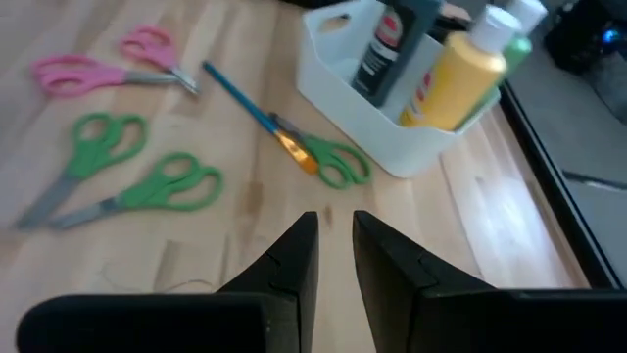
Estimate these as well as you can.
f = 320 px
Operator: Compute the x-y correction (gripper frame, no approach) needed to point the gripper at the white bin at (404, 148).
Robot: Go 78 millimeters right and 26 millimeters down.
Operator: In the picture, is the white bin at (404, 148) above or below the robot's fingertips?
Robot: The white bin at (404, 148) appears above the robot's fingertips in the picture.
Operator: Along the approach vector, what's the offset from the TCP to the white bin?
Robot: Close to 198 millimeters.
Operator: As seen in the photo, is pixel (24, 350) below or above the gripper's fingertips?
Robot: Pixel (24, 350) appears below the gripper's fingertips in the photo.
